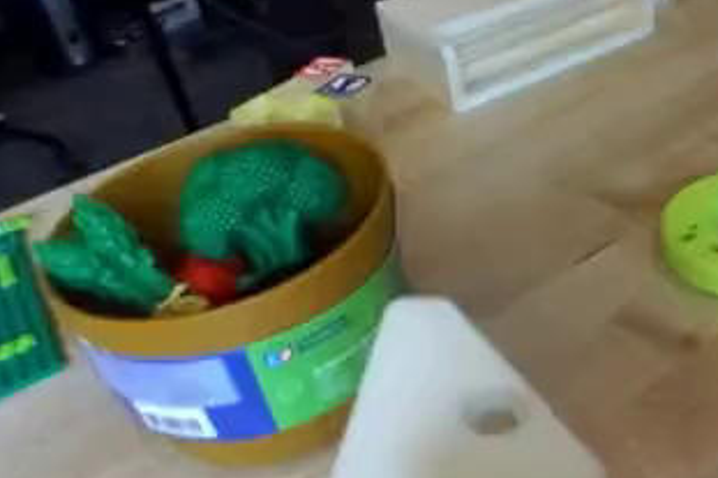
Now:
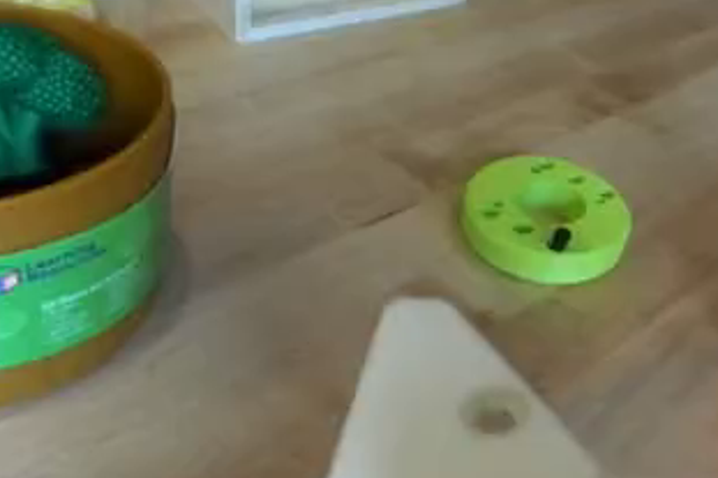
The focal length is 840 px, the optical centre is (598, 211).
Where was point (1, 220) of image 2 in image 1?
[270, 306]
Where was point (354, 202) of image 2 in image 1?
[564, 243]
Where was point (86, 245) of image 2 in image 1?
[338, 317]
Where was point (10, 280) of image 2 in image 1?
[286, 354]
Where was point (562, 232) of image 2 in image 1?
out of view
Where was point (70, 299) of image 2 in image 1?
[333, 364]
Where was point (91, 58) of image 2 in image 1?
[328, 158]
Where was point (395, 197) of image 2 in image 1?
[601, 233]
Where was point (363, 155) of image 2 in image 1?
[570, 198]
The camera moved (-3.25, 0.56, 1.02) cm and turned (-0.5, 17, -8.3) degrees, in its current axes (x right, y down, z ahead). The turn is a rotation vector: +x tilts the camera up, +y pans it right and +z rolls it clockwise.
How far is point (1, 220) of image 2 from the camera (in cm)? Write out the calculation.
Match in image 1: (270, 306)
Lens distortion: small
Without the rotation = (270, 306) rotated by (0.5, -17, 8.3) degrees = (-78, 238)
Disparity in x = -78 - 1 = -79 px
Pixels from centre = -78 - 598 = -676 px
Depth = (focal length * move right - pixels from centre * move ahead) / disparity = (840 * (-3.25) - (-676) * 1.02) / (-79) = (-2730 - (-689.52)) / (-79) = -2040.48 / (-79) = 25.8 cm
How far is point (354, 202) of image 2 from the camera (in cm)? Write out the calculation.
Match in image 1: (564, 243)
Lens distortion: small
Without the rotation = (564, 243) rotated by (0.5, -17, 8.3) degrees = (300, 213)
Disparity in x = 300 - 354 = -54 px
Pixels from centre = 300 - 598 = -298 px
Depth = (focal length * move right - pixels from centre * move ahead) / disparity = (840 * (-3.25) - (-298) * 1.02) / (-54) = (-2730 - (-303.96)) / (-54) = -2426.04 / (-54) = 44.9 cm
